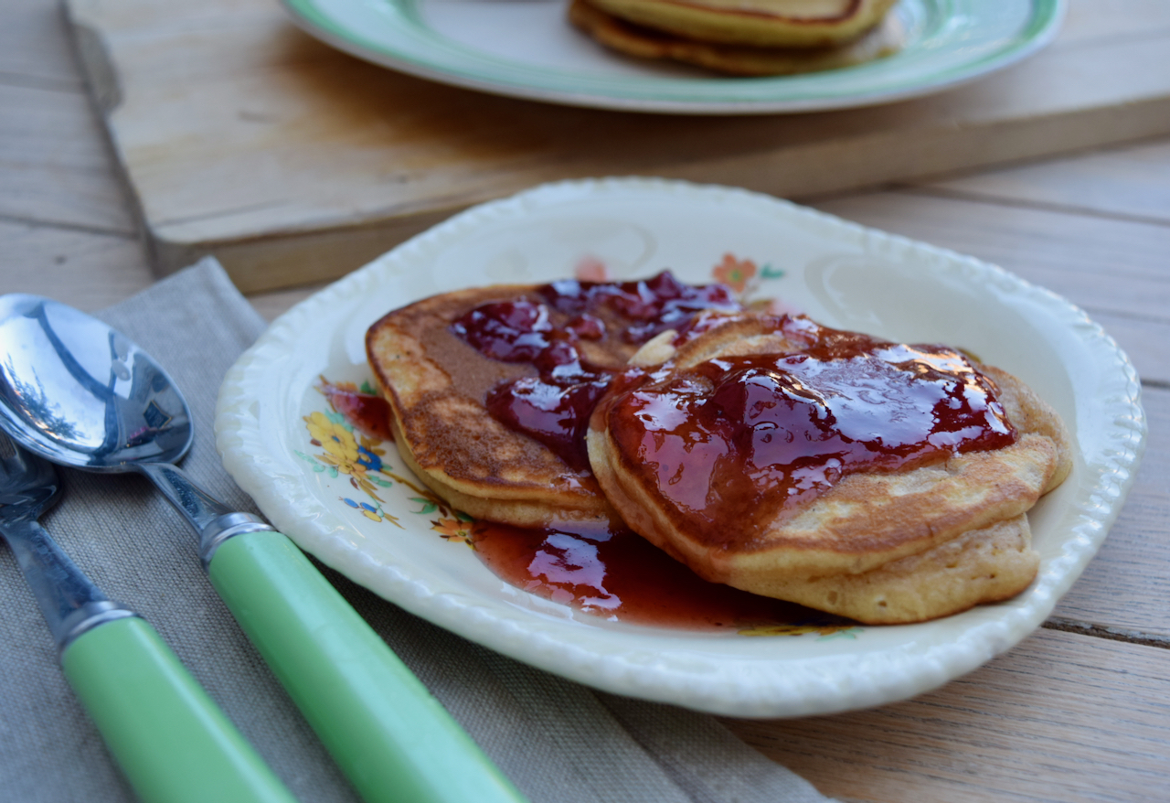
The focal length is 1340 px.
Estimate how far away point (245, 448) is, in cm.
31.9
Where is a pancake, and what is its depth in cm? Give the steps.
Location: (827, 500)
Edges: (592, 426), (1031, 503)
Size in pixels = sqrt((1031 - 592)^2 + (503 - 426)^2) = 446 px
Physical size: about 10.2 cm
Distance = focal length * physical size / size in pixels = 1340 * 10.2 / 446 = 30.6 cm
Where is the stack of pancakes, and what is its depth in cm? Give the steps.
Location: (765, 538)
Edges: (385, 391), (1028, 531)
Size in pixels = sqrt((1028 - 385)^2 + (531 - 391)^2) = 658 px
Physical size: about 15.3 cm
Distance = focal length * physical size / size in pixels = 1340 * 15.3 / 658 = 31.2 cm
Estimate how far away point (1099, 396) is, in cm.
34.4
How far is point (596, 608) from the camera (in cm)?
30.7
